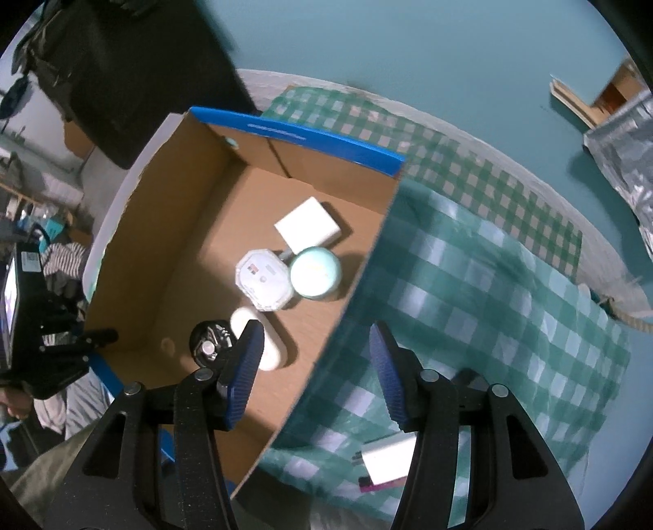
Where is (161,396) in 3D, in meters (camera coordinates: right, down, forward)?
(-0.053, 0.045, 0.066)

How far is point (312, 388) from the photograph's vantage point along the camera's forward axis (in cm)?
24.1

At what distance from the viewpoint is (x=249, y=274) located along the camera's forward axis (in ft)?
0.824

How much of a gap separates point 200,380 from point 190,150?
252 mm

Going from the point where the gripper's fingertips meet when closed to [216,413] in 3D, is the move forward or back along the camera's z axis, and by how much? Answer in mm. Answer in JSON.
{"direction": "back", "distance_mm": 67}

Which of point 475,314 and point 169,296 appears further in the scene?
point 169,296

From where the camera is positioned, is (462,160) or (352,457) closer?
(352,457)

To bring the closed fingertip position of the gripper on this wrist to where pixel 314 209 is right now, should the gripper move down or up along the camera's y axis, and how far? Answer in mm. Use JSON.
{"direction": "up", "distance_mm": 90}

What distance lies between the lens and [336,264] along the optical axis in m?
0.197

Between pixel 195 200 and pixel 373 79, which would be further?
pixel 373 79

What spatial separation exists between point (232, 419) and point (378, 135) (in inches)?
29.47

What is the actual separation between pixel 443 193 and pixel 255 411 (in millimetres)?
624

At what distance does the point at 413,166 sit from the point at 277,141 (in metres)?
0.512

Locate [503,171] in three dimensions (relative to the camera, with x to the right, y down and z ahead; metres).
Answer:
(0.538, -0.268, 0.543)

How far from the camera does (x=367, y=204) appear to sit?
254 mm

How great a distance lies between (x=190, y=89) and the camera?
25.41 inches

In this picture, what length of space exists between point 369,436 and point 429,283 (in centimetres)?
17.7

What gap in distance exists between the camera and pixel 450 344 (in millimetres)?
226

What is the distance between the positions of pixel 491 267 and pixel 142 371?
42.4 cm

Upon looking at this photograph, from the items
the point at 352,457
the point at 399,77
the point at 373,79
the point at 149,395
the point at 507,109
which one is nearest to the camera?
the point at 149,395

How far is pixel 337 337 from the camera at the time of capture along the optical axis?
0.811 ft

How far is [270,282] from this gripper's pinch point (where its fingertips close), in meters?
0.127

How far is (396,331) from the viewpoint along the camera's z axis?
0.239 m

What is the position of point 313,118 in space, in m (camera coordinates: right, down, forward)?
(-0.010, -0.457, 0.696)

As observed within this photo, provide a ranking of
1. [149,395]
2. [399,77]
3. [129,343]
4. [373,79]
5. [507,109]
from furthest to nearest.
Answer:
[373,79] → [399,77] → [507,109] → [129,343] → [149,395]

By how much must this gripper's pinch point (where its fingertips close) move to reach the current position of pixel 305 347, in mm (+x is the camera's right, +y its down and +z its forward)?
(-12, 49, 120)

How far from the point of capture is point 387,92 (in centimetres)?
58.5
